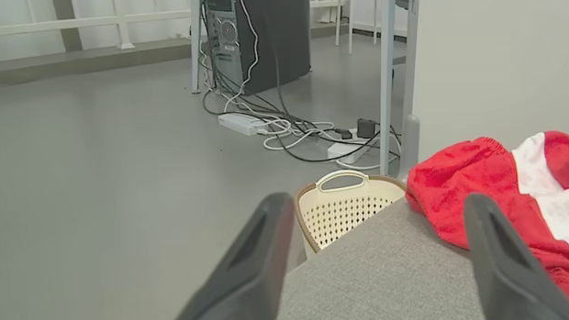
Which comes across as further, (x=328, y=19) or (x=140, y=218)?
(x=328, y=19)

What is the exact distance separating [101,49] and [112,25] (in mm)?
149

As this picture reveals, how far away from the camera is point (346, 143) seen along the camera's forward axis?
149.1cm

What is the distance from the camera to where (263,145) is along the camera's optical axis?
62.46 inches

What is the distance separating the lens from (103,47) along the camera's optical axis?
2857 millimetres

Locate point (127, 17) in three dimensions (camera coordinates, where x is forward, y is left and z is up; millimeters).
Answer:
(2788, 852, 792)

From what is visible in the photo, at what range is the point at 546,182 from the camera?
376 mm

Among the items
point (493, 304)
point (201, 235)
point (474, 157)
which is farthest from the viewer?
point (201, 235)

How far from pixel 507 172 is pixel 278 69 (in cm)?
185.0

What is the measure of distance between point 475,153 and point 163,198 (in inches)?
42.36

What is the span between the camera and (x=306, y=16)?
2.250 meters

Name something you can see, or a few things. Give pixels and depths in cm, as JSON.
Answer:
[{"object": "garment", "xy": [548, 213], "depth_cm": 31.4}]

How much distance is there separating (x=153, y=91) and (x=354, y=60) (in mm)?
1074

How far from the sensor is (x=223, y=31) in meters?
1.999

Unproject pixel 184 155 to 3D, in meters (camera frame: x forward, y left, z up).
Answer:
(1.624, 0.323, 0.013)

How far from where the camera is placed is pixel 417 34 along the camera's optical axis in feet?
3.167

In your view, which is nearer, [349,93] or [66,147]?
[66,147]

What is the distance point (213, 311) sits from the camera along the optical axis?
78 mm
